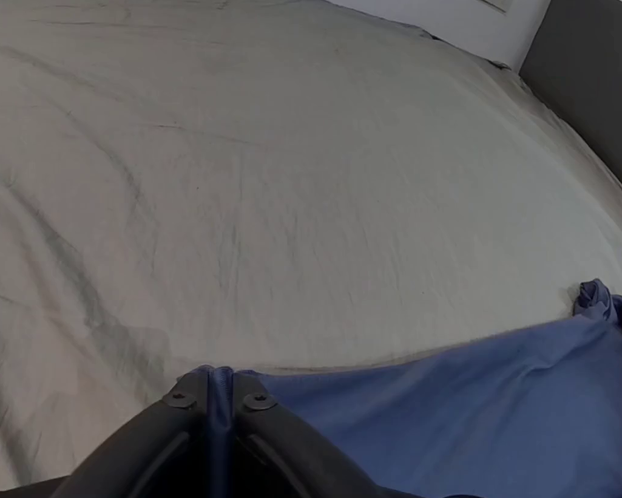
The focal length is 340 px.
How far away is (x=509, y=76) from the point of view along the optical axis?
1.096 m

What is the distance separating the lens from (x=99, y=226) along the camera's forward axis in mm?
213

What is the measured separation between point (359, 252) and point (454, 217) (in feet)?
0.473

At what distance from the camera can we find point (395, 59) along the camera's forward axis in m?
0.665

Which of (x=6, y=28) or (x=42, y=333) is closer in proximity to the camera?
(x=42, y=333)

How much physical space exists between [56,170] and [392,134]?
38.4cm

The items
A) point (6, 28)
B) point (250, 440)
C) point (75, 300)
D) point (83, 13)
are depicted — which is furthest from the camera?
point (83, 13)

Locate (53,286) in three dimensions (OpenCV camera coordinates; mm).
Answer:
(-159, 27, 174)

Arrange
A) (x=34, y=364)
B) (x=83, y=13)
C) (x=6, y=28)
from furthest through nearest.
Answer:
(x=83, y=13) > (x=6, y=28) > (x=34, y=364)

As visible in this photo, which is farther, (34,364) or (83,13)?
(83,13)

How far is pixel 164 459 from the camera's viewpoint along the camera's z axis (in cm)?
6.2

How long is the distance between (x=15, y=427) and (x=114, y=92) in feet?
1.141

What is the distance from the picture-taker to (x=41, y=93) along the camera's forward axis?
28.0cm

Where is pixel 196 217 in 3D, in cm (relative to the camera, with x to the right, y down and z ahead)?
(-8.5, -2.3, 24.8)

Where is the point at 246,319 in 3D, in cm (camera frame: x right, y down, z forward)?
(-4.0, 4.5, 21.4)

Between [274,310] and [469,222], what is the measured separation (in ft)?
0.827

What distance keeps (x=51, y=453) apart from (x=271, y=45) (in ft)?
1.983

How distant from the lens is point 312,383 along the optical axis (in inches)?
7.66

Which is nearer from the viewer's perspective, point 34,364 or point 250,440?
point 250,440

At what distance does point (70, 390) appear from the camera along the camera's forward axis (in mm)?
146

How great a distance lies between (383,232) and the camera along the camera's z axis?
0.305 meters

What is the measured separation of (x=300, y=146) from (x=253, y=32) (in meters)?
0.353

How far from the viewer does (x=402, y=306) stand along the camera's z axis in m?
0.263
